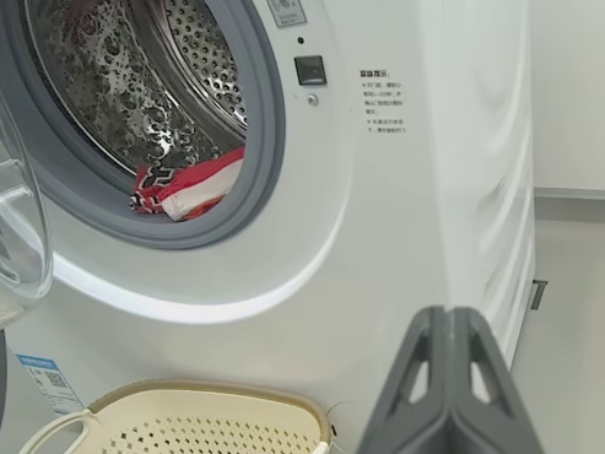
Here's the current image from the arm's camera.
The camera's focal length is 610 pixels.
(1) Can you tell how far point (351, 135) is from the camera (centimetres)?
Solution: 40.3 centimetres or so.
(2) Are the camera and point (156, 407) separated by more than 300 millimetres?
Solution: yes
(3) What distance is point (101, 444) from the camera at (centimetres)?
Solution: The depth is 59.0 centimetres.
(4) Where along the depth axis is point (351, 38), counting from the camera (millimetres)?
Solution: Approximately 369 millimetres.
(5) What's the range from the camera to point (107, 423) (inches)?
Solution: About 23.6 inches.
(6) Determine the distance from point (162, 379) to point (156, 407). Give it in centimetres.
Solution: Roughly 2.9 centimetres in a straight line.
